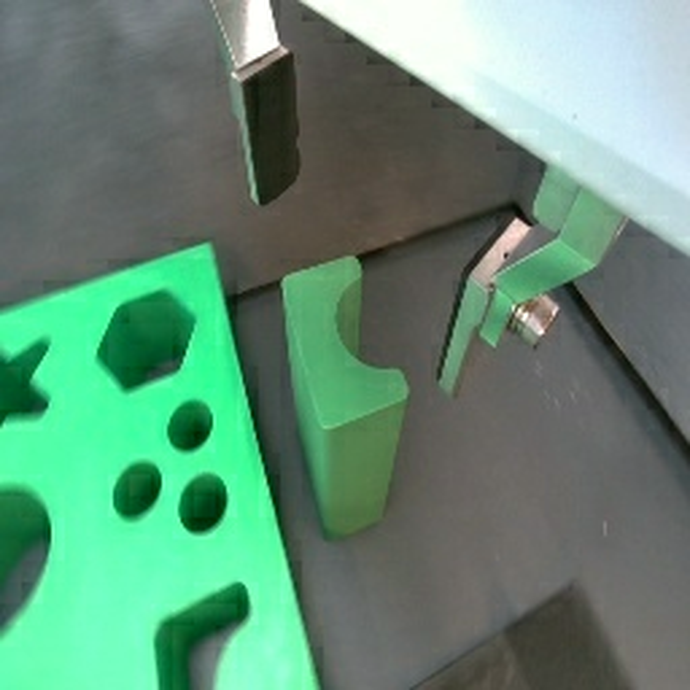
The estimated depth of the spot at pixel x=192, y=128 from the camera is 275mm.
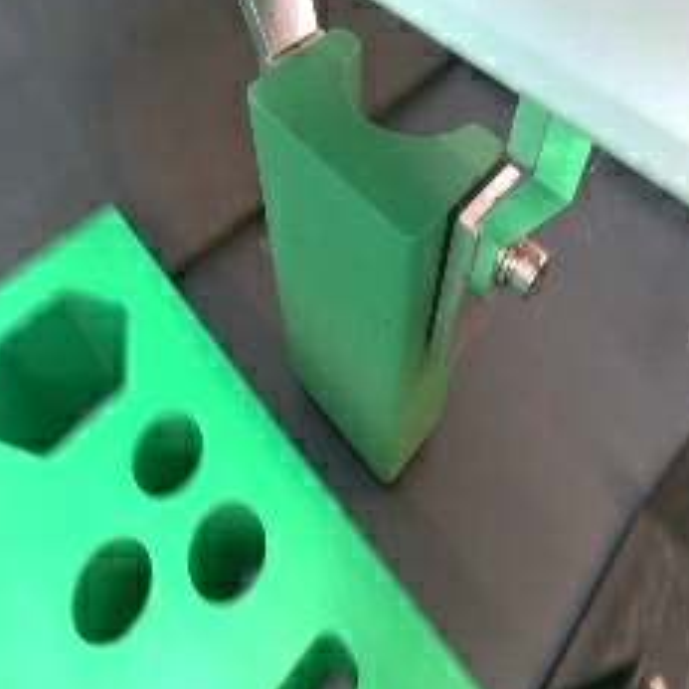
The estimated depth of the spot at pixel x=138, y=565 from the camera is 143mm.
